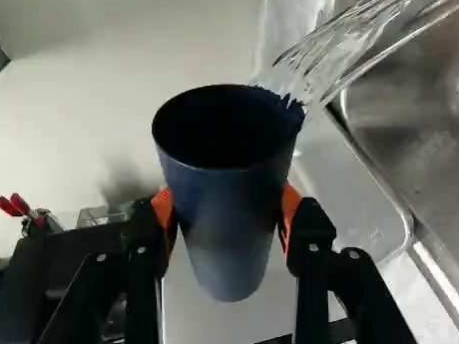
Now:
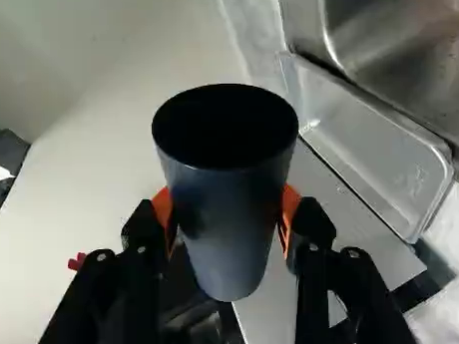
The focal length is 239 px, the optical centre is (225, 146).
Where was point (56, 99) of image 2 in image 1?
[60, 26]
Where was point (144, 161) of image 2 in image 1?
[122, 125]
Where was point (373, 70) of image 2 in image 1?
[370, 131]
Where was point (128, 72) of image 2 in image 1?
[147, 33]
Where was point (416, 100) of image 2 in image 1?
[398, 171]
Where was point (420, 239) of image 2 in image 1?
hidden
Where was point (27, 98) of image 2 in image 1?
[29, 12]
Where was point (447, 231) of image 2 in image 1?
hidden
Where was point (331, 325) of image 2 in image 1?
[250, 343]
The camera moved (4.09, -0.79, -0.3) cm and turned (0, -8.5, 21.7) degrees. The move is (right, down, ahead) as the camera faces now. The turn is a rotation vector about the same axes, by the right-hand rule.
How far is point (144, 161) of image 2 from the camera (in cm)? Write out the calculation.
Match in image 1: (122, 125)
Lens distortion: small
Corrected for the turn = (122, 125) rotated by (0, 8.5, -21.7) degrees = (161, 157)
Disparity in x = 161 - 144 = 17 px
Pixels from centre = 161 - 225 = -64 px
Depth = (focal length × move right - pixels from centre × move ahead) / disparity = (239 × 4.09 - (-64) × (-0.3)) / 17 = (977.51 - 19.2) / 17 = 958.31 / 17 = 56.4 cm
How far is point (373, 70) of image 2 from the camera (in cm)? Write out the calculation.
Match in image 1: (370, 131)
Lens distortion: small
Corrected for the turn = (370, 131) rotated by (0, 8.5, -21.7) degrees = (404, 64)
Disparity in x = 404 - 373 = 31 px
Pixels from centre = 404 - 225 = 179 px
Depth = (focal length × move right - pixels from centre × move ahead) / disparity = (239 × 4.09 - 179 × (-0.3)) / 31 = (977.51 - (-53.7)) / 31 = 1031.21 / 31 = 33.3 cm
